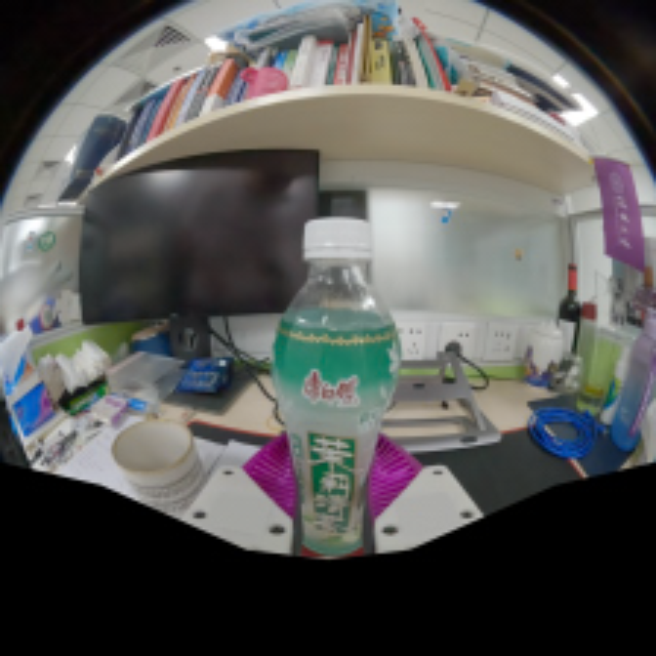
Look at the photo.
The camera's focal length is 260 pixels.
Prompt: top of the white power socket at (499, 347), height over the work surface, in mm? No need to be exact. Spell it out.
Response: one hundred twenty-four millimetres

